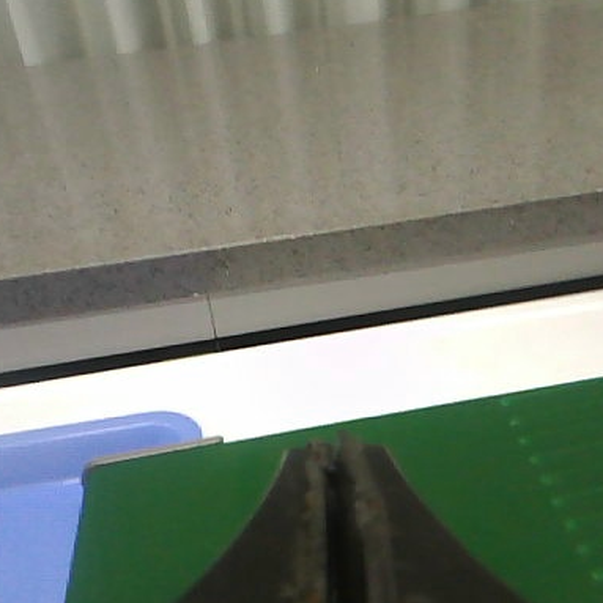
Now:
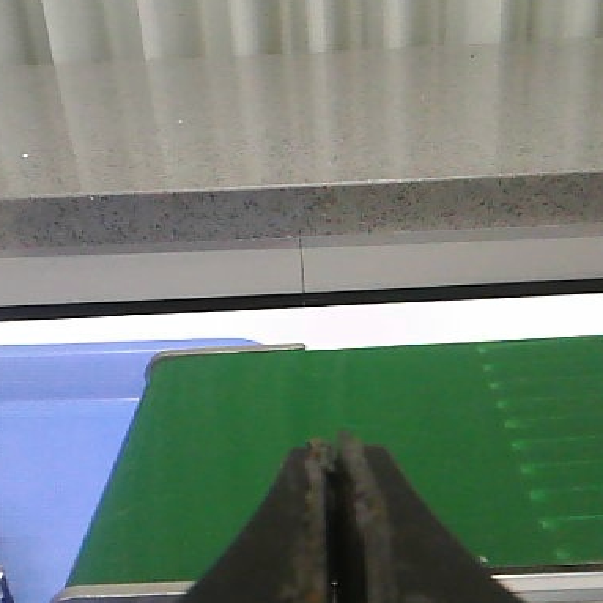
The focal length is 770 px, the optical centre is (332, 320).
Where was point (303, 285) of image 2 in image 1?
[214, 331]
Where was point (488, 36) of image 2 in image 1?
[367, 13]
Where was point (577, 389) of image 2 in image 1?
[451, 465]
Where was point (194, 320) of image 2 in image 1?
[117, 378]
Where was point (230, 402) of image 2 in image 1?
[160, 512]
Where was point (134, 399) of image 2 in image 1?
[72, 478]
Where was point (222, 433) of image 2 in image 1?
[157, 549]
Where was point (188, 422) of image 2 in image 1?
[125, 540]
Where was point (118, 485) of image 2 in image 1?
out of view
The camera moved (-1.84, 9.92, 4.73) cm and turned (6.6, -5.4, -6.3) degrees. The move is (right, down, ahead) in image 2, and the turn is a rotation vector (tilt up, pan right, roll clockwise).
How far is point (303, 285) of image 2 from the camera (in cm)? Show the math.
Same point in image 1: (214, 331)
Lens distortion: small
Without the rotation = (214, 331) rotated by (-6.6, 5.4, 6.3) degrees = (281, 411)
Shift in y = 411 - 285 = 126 px
Pixels from centre = 411 - 320 = 91 px
Depth = (focal length · move down - pixels from centre · move ahead) / shift = (770 · 9.92 - 91 · 4.73) / 126 = (7638.4 - 430.43) / 126 = 7207.97 / 126 = 57.2 cm
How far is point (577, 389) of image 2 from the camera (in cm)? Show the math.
Same point in image 1: (451, 465)
Lens distortion: small
Without the rotation = (451, 465) rotated by (-6.6, 5.4, 6.3) degrees = (509, 580)
Shift in y = 580 - 389 = 191 px
Pixels from centre = 580 - 320 = 260 px
Depth = (focal length · move down - pixels from centre · move ahead) / shift = (770 · 9.92 - 260 · 4.73) / 191 = (7638.4 - 1229.8) / 191 = 6408.6 / 191 = 33.6 cm
